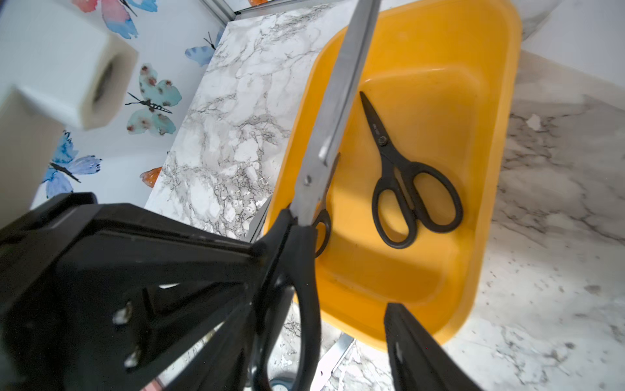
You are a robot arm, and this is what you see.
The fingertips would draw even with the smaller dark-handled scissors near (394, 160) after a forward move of 14.4 centimeters.
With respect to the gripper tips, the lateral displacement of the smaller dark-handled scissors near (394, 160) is 7.7 centimeters to the right.
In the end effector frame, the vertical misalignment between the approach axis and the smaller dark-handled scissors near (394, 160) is 1.9 centimeters up.
